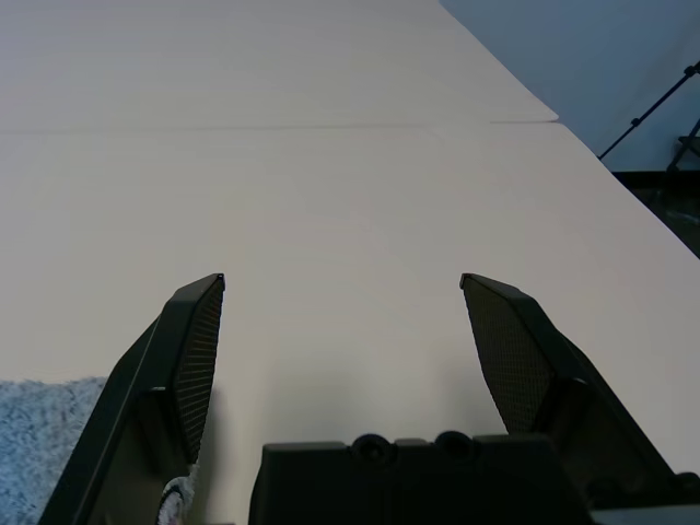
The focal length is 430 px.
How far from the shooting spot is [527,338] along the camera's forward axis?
0.318ft

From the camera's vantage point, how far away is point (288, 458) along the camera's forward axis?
0.063m

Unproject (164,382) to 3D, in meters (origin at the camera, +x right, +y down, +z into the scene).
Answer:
(-0.034, 0.023, 0.081)

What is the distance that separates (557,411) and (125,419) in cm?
8.4

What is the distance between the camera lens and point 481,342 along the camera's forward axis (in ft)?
0.399

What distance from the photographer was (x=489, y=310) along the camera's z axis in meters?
0.116

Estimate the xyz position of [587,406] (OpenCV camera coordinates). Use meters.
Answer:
(0.048, 0.028, 0.084)

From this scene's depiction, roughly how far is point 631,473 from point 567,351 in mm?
25

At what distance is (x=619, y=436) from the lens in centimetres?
7.6

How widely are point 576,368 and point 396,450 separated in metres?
0.046

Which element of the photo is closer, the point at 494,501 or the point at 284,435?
the point at 494,501

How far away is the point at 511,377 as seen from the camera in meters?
0.105

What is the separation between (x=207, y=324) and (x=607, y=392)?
0.091m

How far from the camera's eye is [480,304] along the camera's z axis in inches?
4.80

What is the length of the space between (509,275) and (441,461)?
0.691ft

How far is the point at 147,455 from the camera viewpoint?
81 millimetres

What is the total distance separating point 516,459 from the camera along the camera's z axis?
64 millimetres

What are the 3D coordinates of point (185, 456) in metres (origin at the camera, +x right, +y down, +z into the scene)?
(-0.034, 0.041, 0.091)

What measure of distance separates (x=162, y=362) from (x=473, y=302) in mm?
85
